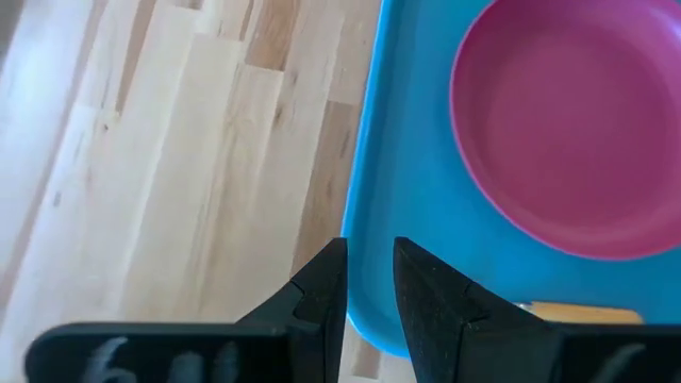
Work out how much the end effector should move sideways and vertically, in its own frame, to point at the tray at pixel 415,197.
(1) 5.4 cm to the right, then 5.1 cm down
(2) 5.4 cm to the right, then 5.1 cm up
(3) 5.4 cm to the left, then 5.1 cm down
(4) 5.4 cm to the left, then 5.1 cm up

(1) 5.4 cm to the right, then 5.1 cm down

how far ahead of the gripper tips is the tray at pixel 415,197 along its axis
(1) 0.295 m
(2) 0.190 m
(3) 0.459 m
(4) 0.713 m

(2) 0.190 m

